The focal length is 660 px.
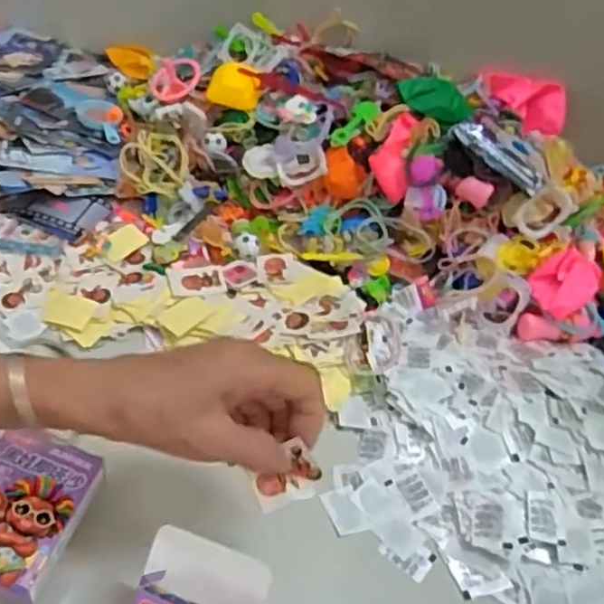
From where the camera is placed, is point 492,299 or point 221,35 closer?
point 492,299

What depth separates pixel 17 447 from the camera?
378 millimetres

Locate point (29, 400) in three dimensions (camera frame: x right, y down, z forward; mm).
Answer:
(-131, 47, 294)

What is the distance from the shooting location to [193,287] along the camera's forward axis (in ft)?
1.74

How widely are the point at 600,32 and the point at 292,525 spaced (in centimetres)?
54.8

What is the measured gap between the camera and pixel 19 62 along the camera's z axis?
69.0 cm

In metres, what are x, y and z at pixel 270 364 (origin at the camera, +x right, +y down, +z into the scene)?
(-0.018, 0.032, 0.325)

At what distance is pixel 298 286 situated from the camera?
0.54 meters

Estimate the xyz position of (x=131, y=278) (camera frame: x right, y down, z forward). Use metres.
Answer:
(-0.143, -0.018, 0.529)

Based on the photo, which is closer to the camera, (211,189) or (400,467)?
(400,467)

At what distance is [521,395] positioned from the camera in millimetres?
487

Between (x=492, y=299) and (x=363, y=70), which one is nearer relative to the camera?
(x=492, y=299)

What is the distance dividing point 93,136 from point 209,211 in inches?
5.53

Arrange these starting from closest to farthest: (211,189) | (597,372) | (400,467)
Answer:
(400,467) < (597,372) < (211,189)

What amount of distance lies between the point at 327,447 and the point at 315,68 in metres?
0.36

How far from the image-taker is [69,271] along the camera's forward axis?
0.53 metres

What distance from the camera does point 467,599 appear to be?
1.354ft

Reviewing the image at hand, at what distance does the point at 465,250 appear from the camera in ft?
1.87

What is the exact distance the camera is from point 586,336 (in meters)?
0.54

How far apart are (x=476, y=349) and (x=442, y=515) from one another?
138 mm

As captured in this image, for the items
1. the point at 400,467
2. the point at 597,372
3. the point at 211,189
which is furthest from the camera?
the point at 211,189

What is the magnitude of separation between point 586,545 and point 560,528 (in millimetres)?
18

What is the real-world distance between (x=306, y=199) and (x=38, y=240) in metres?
0.24
